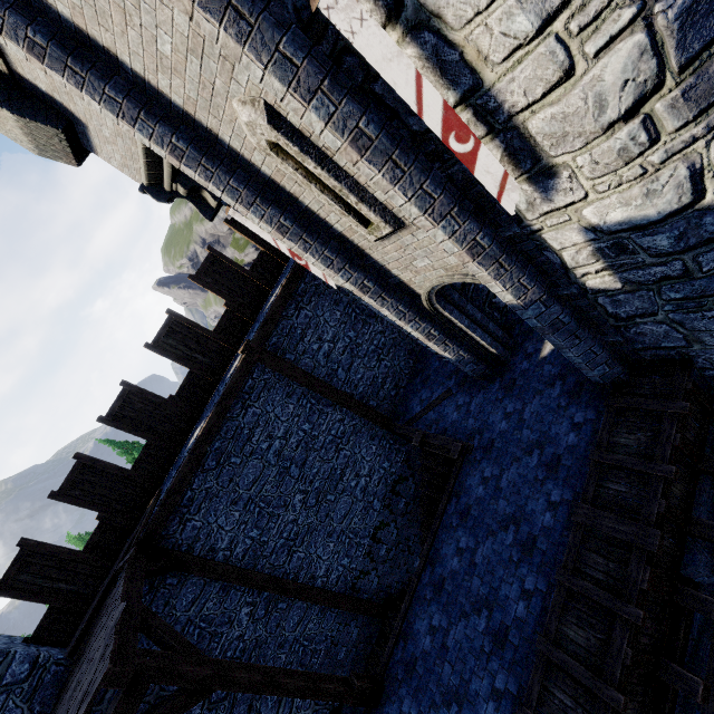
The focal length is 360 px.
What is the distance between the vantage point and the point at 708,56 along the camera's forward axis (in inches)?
110

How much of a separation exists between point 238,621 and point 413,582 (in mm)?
4867

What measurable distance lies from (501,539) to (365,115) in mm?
7120

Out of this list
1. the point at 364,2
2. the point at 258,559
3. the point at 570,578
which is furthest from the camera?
the point at 258,559

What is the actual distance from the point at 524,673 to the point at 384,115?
7.96 m

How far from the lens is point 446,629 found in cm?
665

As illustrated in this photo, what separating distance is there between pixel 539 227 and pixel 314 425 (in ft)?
24.6

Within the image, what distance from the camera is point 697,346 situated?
5.32 metres

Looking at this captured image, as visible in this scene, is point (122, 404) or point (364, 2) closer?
point (364, 2)

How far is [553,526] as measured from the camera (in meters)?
6.07

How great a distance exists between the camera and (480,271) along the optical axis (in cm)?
496

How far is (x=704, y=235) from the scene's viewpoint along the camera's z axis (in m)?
3.82

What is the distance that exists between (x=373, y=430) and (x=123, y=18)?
982cm

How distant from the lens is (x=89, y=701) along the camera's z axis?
4672 mm

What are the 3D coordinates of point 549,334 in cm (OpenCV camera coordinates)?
(305, -36, 566)

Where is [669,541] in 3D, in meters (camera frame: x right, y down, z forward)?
(4.62, 2.73, 5.27)

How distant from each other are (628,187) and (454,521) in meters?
6.65

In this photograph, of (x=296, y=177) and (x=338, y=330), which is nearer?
(x=296, y=177)

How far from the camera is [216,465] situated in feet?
29.1

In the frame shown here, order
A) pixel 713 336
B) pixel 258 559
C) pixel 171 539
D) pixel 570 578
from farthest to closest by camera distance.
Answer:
1. pixel 258 559
2. pixel 171 539
3. pixel 570 578
4. pixel 713 336

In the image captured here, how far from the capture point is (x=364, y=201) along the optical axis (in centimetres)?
536

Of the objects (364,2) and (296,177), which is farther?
(296,177)

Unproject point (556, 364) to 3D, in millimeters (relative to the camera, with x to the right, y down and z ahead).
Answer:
(4225, 154, 7574)
